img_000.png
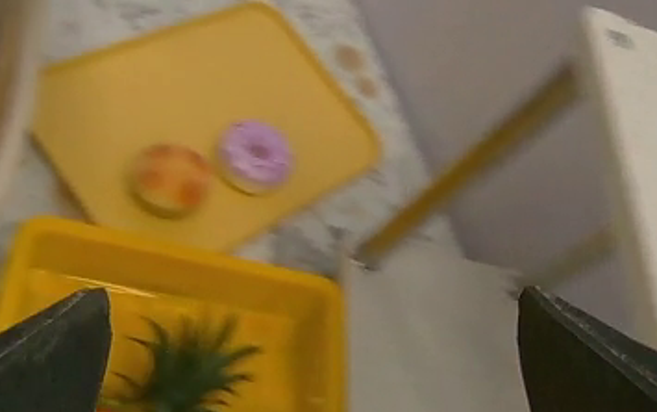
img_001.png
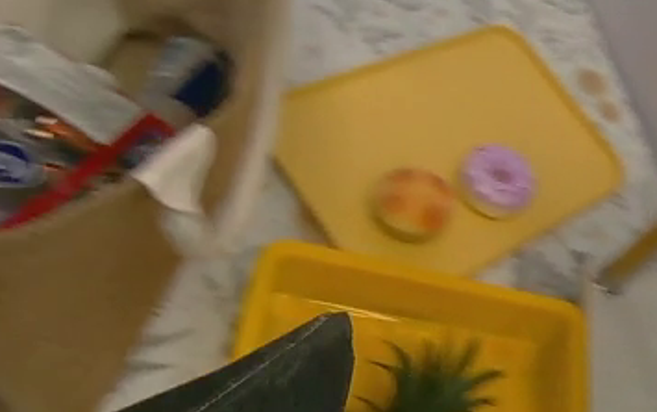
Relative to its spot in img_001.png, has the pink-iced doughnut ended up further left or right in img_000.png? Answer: Left.
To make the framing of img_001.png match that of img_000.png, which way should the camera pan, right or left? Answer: Right.
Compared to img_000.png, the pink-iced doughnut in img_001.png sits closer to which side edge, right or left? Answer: Right.
